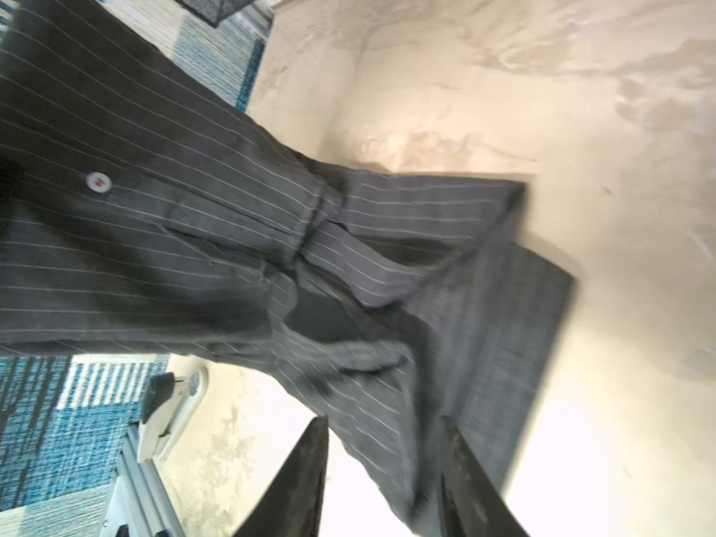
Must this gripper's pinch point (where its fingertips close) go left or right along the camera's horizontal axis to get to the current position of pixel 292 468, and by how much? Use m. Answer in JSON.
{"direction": "left", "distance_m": 0.022}

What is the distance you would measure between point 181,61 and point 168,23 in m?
0.048

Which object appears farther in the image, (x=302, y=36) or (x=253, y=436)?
(x=302, y=36)

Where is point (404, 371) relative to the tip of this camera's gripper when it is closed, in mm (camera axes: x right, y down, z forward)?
(25, 16, 108)

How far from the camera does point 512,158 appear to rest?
0.207 m

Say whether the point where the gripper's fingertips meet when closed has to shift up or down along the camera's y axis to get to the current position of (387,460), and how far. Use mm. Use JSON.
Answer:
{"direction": "down", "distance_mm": 72}

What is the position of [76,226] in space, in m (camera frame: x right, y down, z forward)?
(-0.177, -0.025, 0.205)

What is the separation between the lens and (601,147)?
172 millimetres

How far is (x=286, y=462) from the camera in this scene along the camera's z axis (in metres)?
0.075

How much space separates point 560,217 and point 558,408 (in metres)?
0.107

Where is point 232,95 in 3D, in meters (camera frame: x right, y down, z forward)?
(-0.232, -0.304, 0.581)

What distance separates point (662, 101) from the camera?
0.156m

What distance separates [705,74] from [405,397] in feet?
0.788

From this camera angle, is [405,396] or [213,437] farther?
[213,437]

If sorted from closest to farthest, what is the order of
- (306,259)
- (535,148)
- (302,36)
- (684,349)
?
(684,349) → (535,148) → (306,259) → (302,36)

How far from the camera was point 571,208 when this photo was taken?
177 mm

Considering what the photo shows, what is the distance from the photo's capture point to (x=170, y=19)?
0.493m

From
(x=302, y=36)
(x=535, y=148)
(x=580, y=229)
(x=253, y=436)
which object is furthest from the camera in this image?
(x=302, y=36)

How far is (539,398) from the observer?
6.73 inches

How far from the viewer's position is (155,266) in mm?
235

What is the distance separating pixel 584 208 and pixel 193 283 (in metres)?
0.278

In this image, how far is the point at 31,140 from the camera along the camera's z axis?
18.4cm

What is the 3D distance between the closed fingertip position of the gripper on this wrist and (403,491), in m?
0.133

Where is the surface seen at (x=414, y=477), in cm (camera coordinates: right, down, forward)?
(3.6, 12.4, 19.0)

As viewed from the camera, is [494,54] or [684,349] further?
[494,54]

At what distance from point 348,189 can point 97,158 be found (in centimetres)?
17.1

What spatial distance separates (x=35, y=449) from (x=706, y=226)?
2.637ft
